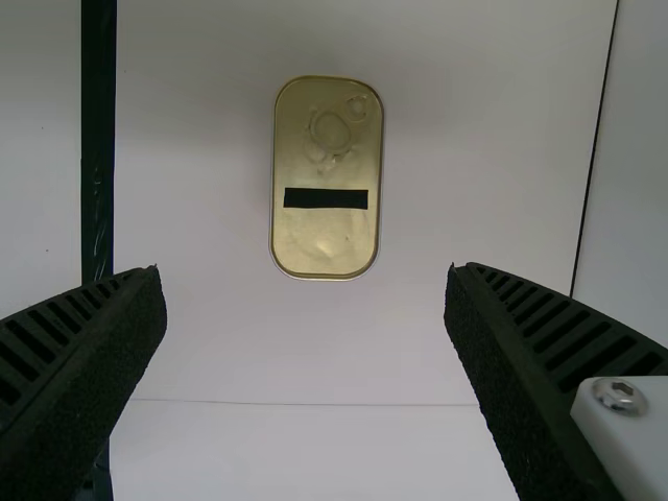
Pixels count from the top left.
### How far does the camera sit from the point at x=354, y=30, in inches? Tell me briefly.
The range from the camera to the point at x=354, y=30 is 9.5 in.

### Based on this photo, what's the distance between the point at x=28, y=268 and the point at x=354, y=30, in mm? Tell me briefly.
Measured in 3D, the distance from the point at x=28, y=268 to the point at x=354, y=30 is 237 mm.

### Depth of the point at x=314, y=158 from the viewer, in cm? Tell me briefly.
Along the camera's viewing axis, the point at x=314, y=158 is 20.3 cm out.

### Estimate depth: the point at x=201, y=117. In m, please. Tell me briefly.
In camera coordinates, the point at x=201, y=117 has a depth of 0.237 m.

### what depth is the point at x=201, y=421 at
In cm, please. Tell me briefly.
The point at x=201, y=421 has a depth from the camera of 26.3 cm.

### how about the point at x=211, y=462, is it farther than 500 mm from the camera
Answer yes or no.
no

